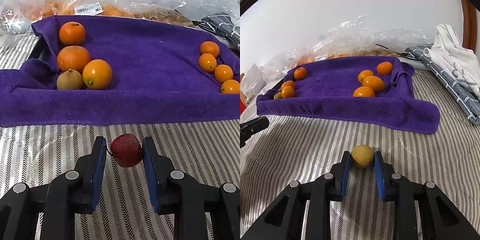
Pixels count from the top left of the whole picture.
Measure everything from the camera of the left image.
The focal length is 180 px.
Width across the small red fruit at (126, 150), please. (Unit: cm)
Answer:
2.0 cm
